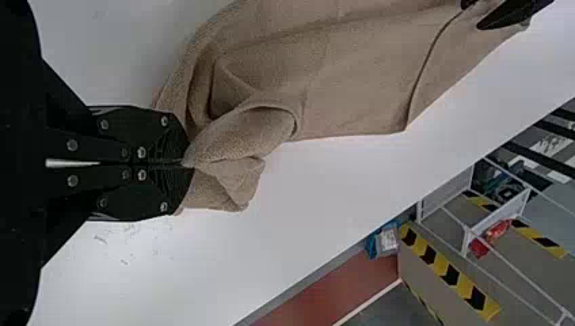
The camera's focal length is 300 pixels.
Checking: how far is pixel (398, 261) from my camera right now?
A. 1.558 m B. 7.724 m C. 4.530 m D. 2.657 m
D
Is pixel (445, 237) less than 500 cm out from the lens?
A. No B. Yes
B
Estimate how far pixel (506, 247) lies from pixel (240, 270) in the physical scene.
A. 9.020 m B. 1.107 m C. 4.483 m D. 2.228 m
D
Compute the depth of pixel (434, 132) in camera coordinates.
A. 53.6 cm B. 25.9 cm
A
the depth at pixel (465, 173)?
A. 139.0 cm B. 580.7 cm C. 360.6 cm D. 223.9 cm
D
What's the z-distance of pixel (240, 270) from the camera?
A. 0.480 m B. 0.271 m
A
